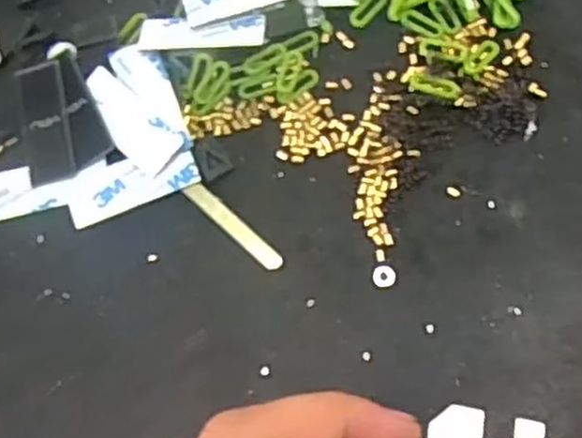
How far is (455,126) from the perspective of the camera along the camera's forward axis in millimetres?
280

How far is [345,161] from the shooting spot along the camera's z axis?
0.282m

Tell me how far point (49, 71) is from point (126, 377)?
0.128 m

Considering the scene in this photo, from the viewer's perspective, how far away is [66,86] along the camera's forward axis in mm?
292

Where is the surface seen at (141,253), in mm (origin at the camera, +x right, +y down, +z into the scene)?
(-57, 13, 278)

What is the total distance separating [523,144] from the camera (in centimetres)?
27.9

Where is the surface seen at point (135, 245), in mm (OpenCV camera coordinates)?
(-60, 10, 279)

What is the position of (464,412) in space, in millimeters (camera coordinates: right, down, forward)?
(47, 52, 195)

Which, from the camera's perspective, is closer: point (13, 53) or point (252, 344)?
point (252, 344)

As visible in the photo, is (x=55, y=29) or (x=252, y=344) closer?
(x=252, y=344)

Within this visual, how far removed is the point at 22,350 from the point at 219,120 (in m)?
0.115

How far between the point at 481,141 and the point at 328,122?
0.200ft

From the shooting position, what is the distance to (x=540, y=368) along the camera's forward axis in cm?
25.8

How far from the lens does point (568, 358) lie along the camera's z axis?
10.20 inches

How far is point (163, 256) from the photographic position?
0.278 metres

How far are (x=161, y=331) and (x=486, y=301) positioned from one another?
12.1 centimetres

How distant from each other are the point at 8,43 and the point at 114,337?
5.21 inches

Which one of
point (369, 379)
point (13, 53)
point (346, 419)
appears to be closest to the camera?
point (346, 419)

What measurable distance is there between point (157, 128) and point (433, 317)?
0.129 m

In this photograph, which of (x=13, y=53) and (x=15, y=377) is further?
(x=13, y=53)

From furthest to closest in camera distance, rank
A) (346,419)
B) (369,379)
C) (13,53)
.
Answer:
(13,53) → (369,379) → (346,419)

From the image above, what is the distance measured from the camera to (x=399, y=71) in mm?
288

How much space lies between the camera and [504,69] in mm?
285
